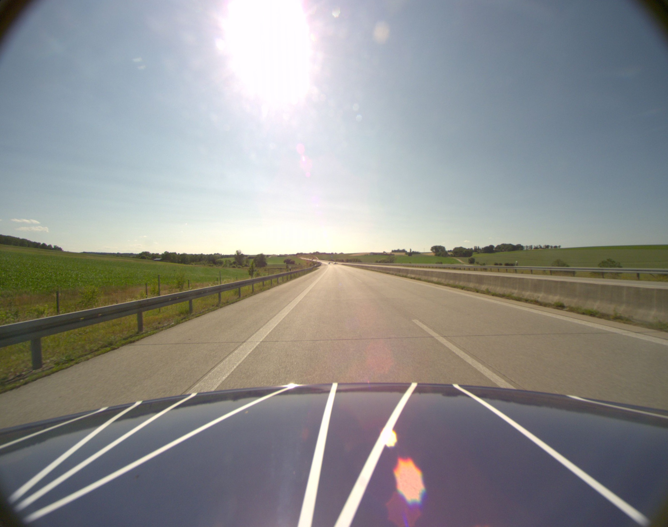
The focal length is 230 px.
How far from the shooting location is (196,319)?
7.28m

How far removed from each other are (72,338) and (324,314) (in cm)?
555

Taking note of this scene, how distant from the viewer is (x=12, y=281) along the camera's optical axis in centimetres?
3037

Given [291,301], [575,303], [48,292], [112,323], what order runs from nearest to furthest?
[112,323]
[575,303]
[291,301]
[48,292]

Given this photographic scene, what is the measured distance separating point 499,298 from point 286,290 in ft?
36.8

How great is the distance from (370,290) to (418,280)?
21.3ft

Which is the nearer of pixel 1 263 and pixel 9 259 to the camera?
pixel 1 263

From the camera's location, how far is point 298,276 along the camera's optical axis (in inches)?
1081

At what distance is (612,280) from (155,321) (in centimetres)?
2665

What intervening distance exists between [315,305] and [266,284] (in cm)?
1057

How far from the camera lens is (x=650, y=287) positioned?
40.0 ft

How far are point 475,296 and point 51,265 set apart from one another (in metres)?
79.5

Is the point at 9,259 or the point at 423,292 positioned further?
the point at 9,259

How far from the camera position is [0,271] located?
114 ft

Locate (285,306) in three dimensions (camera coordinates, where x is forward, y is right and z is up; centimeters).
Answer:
(930, -197, -160)

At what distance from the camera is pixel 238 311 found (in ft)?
28.1

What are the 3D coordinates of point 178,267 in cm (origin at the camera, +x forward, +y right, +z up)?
(1914, -1276, -12)

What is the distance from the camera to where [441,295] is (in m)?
10.8

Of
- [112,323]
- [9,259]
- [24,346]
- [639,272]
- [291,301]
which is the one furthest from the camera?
[9,259]

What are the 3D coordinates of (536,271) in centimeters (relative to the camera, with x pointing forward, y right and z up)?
(2537, 2173, -63)

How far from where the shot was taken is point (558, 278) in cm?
1867

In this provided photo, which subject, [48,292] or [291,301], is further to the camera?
[48,292]

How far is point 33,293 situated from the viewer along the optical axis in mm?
22366
